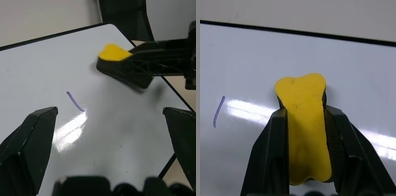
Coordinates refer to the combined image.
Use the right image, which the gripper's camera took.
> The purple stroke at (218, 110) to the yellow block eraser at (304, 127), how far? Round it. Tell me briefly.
Approximately 8 cm.
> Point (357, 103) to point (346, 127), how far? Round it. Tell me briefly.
Approximately 5 cm.
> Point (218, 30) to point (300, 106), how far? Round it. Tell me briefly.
Approximately 12 cm.
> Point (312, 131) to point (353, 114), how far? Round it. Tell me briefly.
Approximately 4 cm.
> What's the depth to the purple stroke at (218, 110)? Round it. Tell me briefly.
About 13 cm.
